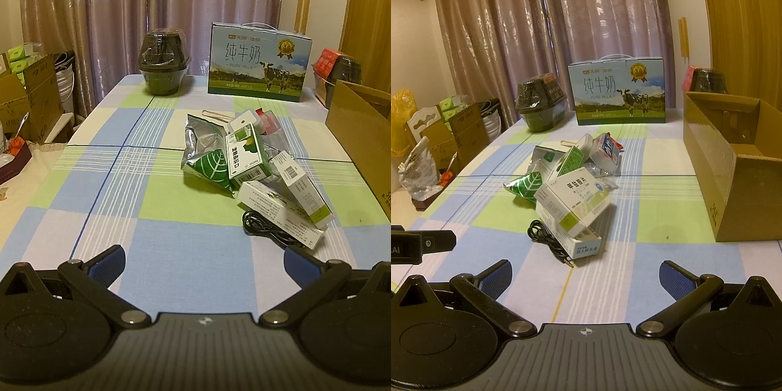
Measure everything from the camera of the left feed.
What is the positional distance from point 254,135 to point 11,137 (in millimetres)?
1123

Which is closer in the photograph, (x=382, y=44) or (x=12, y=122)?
(x=382, y=44)

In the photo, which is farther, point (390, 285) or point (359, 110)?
point (359, 110)

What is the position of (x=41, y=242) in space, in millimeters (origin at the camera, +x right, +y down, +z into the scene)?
(-210, 65, 278)

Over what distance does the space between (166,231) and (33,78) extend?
43.78 inches

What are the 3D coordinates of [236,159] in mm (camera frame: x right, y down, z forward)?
(63, -56, 367)

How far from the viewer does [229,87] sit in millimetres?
623

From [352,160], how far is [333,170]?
0.077 meters

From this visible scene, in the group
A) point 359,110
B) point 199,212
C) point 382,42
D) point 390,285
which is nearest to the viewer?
point 390,285

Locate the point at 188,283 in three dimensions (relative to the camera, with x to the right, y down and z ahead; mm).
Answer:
(-7, 96, 254)

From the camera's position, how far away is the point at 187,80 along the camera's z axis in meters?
0.716

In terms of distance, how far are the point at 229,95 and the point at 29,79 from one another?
36.39 inches

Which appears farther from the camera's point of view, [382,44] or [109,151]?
[382,44]

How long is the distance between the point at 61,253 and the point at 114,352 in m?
0.272

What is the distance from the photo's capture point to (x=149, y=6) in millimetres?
1135

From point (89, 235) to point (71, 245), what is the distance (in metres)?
0.029

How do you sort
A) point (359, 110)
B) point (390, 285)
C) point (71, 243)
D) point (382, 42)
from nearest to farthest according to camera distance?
point (390, 285) < point (71, 243) < point (359, 110) < point (382, 42)

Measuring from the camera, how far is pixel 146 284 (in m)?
0.250

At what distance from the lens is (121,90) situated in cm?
64.5

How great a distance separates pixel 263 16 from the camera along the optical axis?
3.845 feet

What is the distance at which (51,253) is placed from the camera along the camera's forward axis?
0.880 feet

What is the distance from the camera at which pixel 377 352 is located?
36 millimetres

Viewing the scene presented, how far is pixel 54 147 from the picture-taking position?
919 millimetres
